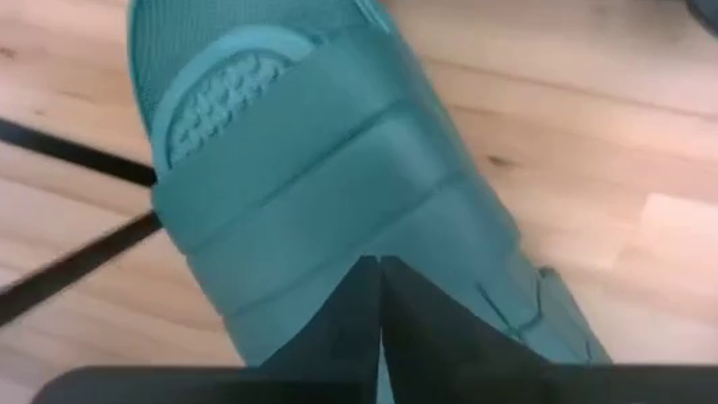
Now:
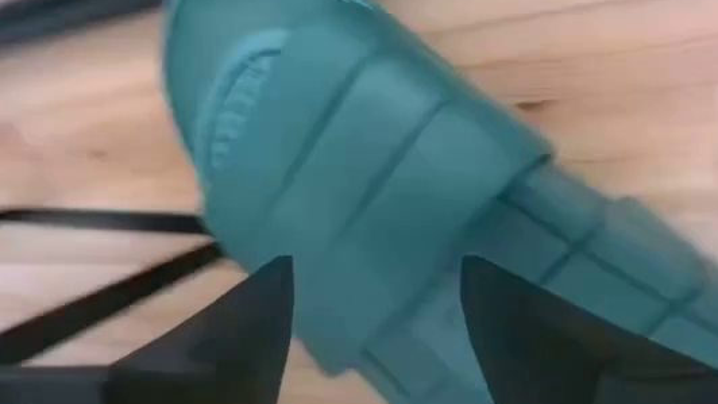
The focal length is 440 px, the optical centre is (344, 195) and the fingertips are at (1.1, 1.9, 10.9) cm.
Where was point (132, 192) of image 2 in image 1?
[44, 109]
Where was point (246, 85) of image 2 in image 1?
[237, 78]
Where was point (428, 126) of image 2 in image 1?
[431, 198]
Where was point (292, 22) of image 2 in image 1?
[312, 31]
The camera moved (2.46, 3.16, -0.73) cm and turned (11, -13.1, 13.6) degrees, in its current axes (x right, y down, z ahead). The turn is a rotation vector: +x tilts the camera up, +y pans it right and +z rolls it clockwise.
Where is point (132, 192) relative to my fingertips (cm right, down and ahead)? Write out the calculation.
Same point in image 1: (44, 109)
Lens distortion: small
With the camera's turn undone = (44, 109) rotated by (-11, 13.1, -13.6) degrees = (173, 252)
Parallax in y = 252 - 192 = 60 px
Pixels from centre = 252 - 195 = 57 px
Depth = (focal length × move down - pixels from centre × move ahead) / parallax = (440 × 3.16 - 57 × (-0.73)) / 60 = (1390.4 - (-41.61)) / 60 = 1432.01 / 60 = 23.9 cm
Right of the camera = (x - centre x) × depth / focal length = (132 - 344) × 23.9 / 440 = -11.5 cm
Down from the camera = (y - centre y) × depth / focal length = (192 - 195) × 23.9 / 440 = -0.2 cm
From the fingertips = (right, down, depth) - fingertips = (-11.5, -0.2, 23.9) - (1.1, 1.9, 10.9) = (-12.6, -2.1, 13.0) cm
Between the fingers? no
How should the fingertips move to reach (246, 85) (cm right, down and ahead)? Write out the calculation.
Same point in image 1: (237, 78)
Lens distortion: small
With the camera's turn undone = (237, 78) rotated by (-11, 13.1, -13.6) degrees = (327, 182)
Parallax in y = 182 - 85 = 97 px
Pixels from centre = 182 - 195 = -13 px
Depth = (focal length × move down - pixels from centre × move ahead) / parallax = (440 × 3.16 - (-13) × (-0.73)) / 97 = (1390.4 - 9.49) / 97 = 1380.91 / 97 = 14.2 cm
Right of the camera = (x - centre x) × depth / focal length = (246 - 344) × 14.2 / 440 = -3.2 cm
Down from the camera = (y - centre y) × depth / focal length = (85 - 195) × 14.2 / 440 = -3.5 cm
From the fingertips = (right, down, depth) - fingertips = (-3.2, -3.5, 14.2) - (1.1, 1.9, 10.9) = (-4.3, -5.4, 3.3) cm
Between the fingers? no
